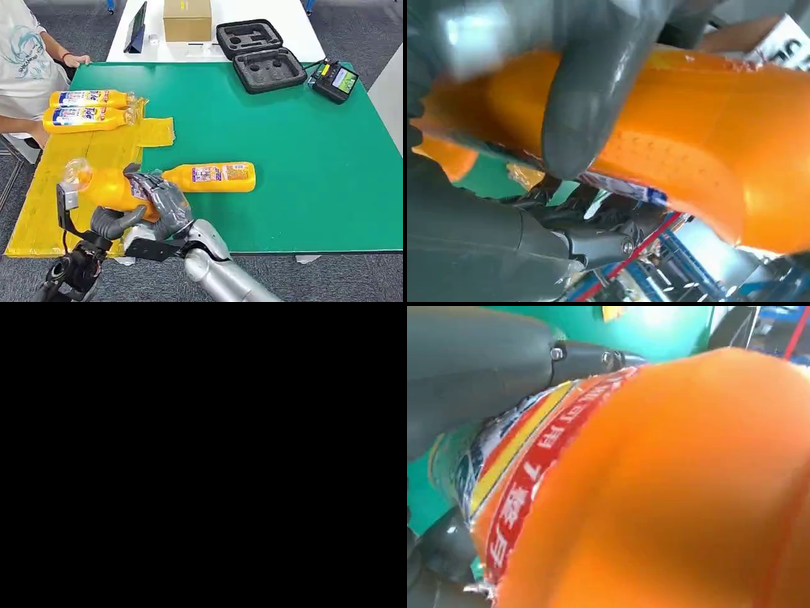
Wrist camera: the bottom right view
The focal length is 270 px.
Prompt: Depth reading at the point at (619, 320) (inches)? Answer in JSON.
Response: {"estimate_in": 17}

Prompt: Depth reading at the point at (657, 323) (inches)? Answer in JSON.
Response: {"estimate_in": 20}

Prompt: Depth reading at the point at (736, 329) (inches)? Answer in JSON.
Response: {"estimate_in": 29}

